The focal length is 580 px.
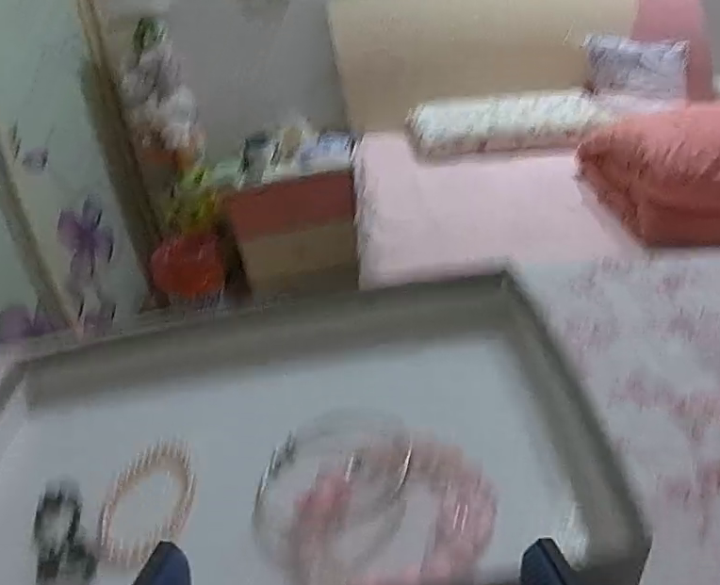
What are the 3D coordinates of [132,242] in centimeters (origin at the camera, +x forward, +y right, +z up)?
(214.1, -87.9, 22.0)

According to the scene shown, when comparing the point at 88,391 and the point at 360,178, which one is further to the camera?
the point at 360,178

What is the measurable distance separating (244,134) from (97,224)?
2.230 ft

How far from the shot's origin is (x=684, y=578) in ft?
0.540

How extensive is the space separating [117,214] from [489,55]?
149.4 cm

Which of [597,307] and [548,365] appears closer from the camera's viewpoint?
[548,365]

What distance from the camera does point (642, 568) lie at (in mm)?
148

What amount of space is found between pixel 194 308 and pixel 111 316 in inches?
11.88

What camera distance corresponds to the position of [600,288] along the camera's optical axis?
1.177 ft

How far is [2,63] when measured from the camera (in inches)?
54.64

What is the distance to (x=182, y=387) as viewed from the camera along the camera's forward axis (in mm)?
333

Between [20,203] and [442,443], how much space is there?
157.0 cm

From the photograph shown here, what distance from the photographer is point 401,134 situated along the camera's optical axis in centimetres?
212.5

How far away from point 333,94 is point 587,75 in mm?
973

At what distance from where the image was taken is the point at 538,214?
4.279ft

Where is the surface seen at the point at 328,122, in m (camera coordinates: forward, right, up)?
(2.197, -0.120, 0.667)

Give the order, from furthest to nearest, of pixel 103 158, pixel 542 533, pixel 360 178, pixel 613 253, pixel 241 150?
1. pixel 241 150
2. pixel 103 158
3. pixel 360 178
4. pixel 613 253
5. pixel 542 533

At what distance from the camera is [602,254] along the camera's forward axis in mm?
1086

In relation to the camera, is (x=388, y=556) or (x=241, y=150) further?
(x=241, y=150)

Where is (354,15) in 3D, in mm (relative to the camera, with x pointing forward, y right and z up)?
(1975, -17, 1035)

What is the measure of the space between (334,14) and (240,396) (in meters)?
1.991

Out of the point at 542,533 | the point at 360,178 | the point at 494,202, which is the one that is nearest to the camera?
the point at 542,533

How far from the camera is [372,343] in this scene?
1.092ft
